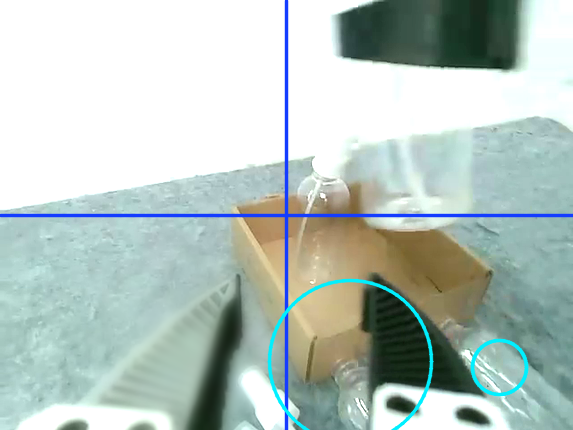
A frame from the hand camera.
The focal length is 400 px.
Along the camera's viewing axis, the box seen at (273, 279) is 28.2 centimetres out.
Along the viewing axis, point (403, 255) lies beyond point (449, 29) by 29.8 centimetres.
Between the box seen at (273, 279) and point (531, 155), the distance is 49.2 centimetres.
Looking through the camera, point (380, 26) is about 10.5 centimetres away.
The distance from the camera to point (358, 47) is 11.3 centimetres.
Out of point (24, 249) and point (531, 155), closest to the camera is point (24, 249).
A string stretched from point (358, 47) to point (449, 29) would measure 2.9 centimetres.
